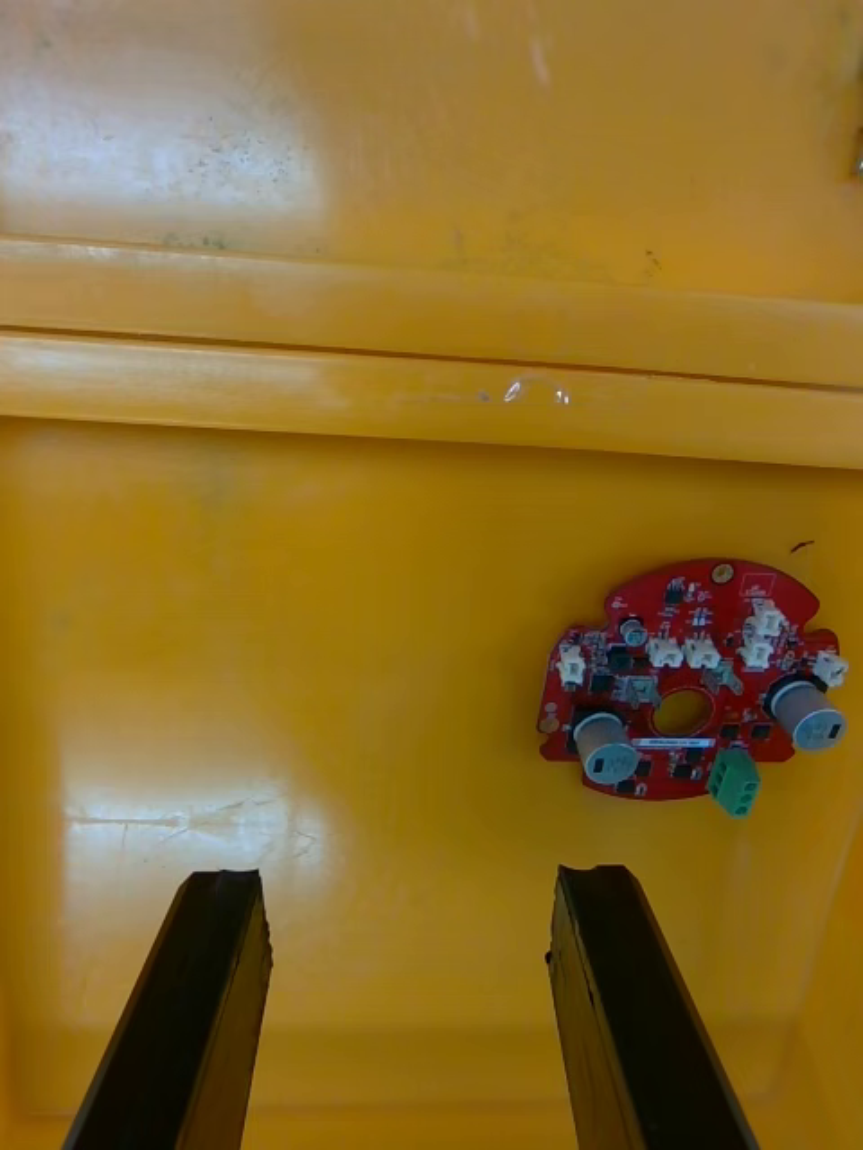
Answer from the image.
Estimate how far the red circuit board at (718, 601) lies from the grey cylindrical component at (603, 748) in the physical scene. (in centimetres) roughly 5.5 cm
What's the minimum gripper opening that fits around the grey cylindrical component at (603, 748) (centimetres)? roughly 1.5 cm
